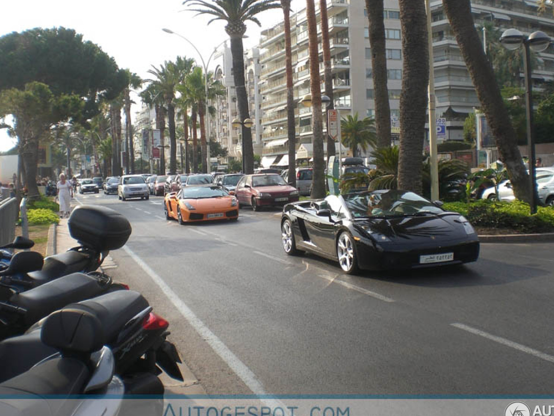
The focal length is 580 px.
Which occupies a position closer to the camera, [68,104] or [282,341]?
[282,341]

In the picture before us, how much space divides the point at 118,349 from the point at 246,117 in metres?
32.8

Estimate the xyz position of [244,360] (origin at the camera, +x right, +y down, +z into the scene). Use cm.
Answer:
(-30, 138, 526)

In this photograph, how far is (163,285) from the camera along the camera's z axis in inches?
354

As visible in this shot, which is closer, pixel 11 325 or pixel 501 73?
pixel 11 325

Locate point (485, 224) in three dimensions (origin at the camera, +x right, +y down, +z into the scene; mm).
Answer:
(4938, 393, 13726)

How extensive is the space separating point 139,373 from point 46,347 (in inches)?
23.3

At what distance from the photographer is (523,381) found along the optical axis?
14.5ft

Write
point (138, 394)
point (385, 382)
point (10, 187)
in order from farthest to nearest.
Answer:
point (10, 187) > point (385, 382) > point (138, 394)

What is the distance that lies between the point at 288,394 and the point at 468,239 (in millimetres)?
5333

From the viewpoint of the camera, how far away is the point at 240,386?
4.61m

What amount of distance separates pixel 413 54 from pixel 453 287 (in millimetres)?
8713

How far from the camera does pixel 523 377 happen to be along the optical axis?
4.51 metres

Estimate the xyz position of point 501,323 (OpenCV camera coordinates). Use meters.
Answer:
(2.35, 1.21, 6.07)

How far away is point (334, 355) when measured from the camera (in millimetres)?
5238

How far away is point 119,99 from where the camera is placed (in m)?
76.5

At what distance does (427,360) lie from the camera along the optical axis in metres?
4.99

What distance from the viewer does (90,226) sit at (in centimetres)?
541

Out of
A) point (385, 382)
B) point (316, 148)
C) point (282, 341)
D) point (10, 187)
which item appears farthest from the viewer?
point (10, 187)

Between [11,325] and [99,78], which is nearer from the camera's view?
[11,325]

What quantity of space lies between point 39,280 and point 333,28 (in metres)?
75.0

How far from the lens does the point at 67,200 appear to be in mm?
24991

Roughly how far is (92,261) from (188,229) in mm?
13076
